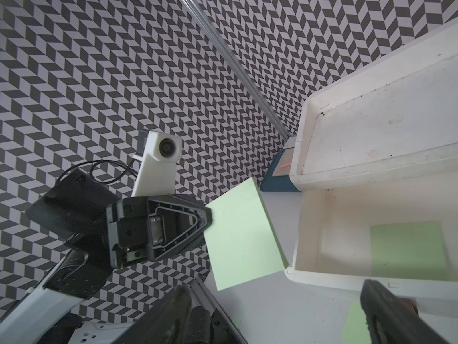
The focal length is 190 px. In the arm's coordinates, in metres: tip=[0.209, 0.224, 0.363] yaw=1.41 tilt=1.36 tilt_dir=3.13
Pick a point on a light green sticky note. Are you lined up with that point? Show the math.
Light green sticky note: at (246, 253)
Going straight down, the gripper lands at: (346, 337)
Offset right in the picture ~ -0.046 m
Offset up in the picture ~ 0.049 m
Picture right, in the arm's axes = (cos(yaw), sin(yaw)) = (cos(1.41), sin(1.41)) = (0.160, 0.987)
Picture up, in the arm's axes = (-sin(yaw), cos(yaw)) = (-0.987, 0.160)
Move = offset right * picture right + offset up * picture up = -0.046 * (0.160, 0.987) + 0.049 * (-0.987, 0.160) = (-0.056, -0.038) m
New position = tip + move = (0.209, 0.224) + (-0.056, -0.038) = (0.153, 0.186) m
Length of the move = sqrt((-0.056)**2 + (-0.038)**2) = 0.068 m
Lined up (within 0.02 m)? 0.068 >= 0.02, so no
